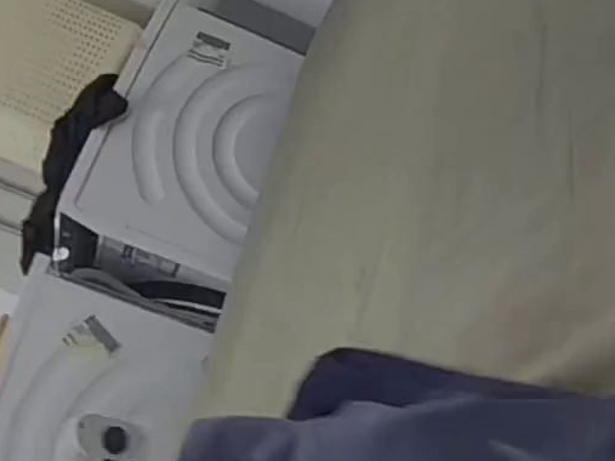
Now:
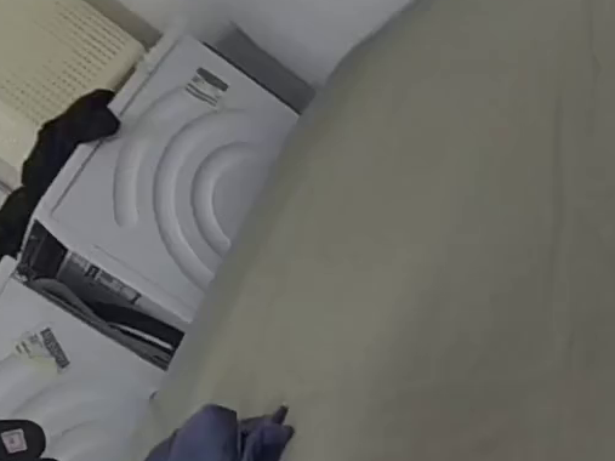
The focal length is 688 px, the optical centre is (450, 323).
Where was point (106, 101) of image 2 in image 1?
[110, 84]
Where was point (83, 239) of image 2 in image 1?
[112, 222]
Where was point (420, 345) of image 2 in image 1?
[419, 229]
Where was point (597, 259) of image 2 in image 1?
[577, 82]
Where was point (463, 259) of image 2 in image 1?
[452, 130]
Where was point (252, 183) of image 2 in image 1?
[272, 135]
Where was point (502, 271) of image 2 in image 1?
[488, 128]
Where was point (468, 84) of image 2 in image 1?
out of view
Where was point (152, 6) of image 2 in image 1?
out of view
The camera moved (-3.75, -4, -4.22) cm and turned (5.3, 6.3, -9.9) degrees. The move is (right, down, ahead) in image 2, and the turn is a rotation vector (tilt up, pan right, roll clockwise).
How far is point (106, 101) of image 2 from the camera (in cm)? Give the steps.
Match in image 1: (110, 84)
Lens distortion: too large to triangulate
Estimated depth ≈ 120.6 cm
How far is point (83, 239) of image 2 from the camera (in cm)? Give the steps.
Match in image 1: (112, 222)
Lens distortion: too large to triangulate
Estimated depth ≈ 110.5 cm
